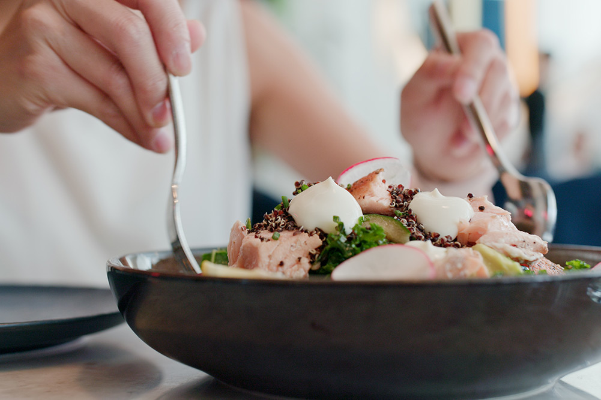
What distance separates the spot at [15, 85] from the camera (cm)?
=> Approximately 41 cm
How far does the salad in bowl @ [381, 235] sit from the cucumber slice @ [389, 228] (cm)?
=> Approximately 2 cm
Is the camera closer to the pink-edged radish slice @ [386, 265] than to the silver spoon @ [176, 180]? Write 1 for yes and 0 for no.
=> 1
How far is the salad in bowl from where the picture was taken (cm)?
=> Approximately 30 cm
Which is the more faraway one, the spot at [255, 262] or the spot at [37, 71]?
=> The spot at [37, 71]
distance from camera to the flaked salmon piece @ [272, 251] (cm)?
=> Approximately 30 cm
the depth at the cucumber slice @ [389, 228] (cm)?
=> Approximately 32 cm
How far is the spot at [177, 280] from where the picture was taken (cm)?
=> Approximately 25 cm
